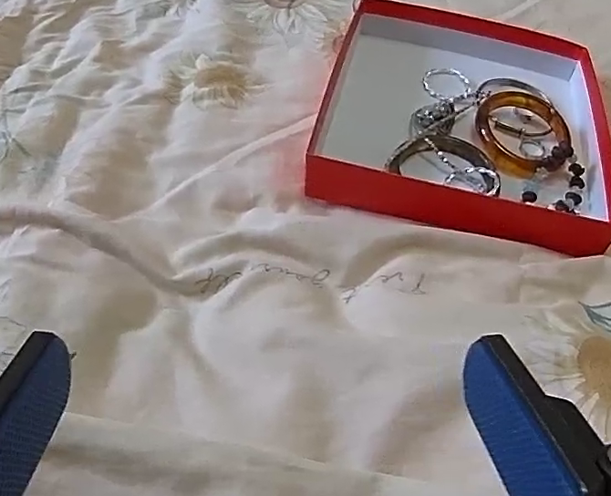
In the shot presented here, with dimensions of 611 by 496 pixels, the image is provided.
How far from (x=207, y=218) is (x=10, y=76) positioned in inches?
10.89

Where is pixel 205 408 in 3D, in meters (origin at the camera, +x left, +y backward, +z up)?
(0.047, -0.261, -0.078)

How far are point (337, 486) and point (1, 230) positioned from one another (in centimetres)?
26.1

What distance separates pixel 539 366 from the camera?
0.25 m

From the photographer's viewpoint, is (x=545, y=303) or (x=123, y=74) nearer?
(x=545, y=303)

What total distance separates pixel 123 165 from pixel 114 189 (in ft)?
0.08

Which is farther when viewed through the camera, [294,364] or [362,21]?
[362,21]

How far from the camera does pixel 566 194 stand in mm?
363

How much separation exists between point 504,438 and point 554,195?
315mm

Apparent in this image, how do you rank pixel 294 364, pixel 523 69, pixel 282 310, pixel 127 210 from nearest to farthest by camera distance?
pixel 294 364
pixel 282 310
pixel 127 210
pixel 523 69

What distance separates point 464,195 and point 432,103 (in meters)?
0.13

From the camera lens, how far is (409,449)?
0.791ft

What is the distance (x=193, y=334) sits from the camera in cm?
29.4

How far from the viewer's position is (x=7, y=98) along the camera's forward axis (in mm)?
436

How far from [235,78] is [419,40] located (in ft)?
0.54

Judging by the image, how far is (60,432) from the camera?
0.23 m

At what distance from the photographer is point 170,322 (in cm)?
30.0

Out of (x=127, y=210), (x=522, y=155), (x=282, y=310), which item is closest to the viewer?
(x=282, y=310)

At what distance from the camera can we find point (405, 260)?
0.32 m

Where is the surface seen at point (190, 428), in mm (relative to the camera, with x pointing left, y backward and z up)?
(53, -254, -87)

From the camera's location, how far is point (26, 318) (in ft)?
0.90

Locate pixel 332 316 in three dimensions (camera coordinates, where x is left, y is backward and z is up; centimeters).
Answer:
(-1.4, -29.9, -3.7)

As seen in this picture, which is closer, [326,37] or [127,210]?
[127,210]
